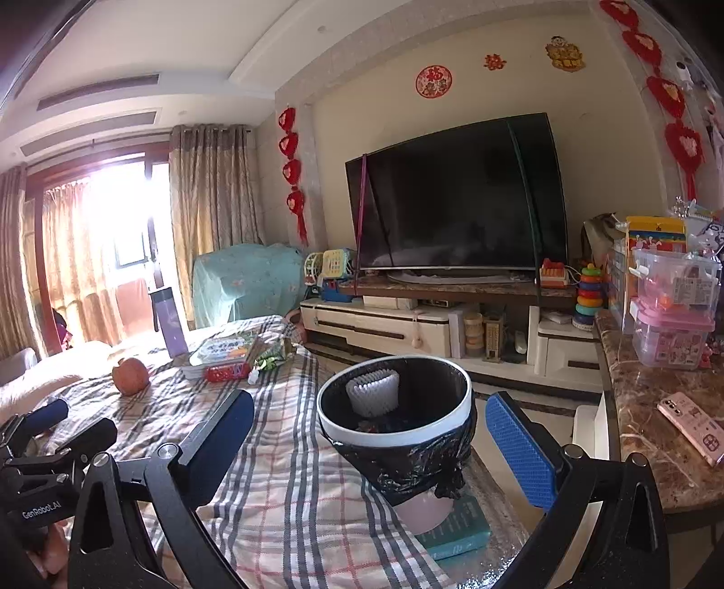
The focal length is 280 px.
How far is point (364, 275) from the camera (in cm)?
181.4
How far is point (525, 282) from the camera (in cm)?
107.7
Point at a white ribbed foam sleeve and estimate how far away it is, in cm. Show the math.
Location: (373, 392)
Edge pixels: (350, 402), (398, 386)
Apparent span = √((398 - 350)² + (402 - 386)²) = 51 px
Real span ≈ 7.6 cm
Depth = focal length × real span / apparent span = 280 × 7.6 / 51 = 41.7 cm
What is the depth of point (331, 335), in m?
1.850
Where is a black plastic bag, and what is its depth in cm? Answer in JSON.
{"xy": [398, 422], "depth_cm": 39.8}
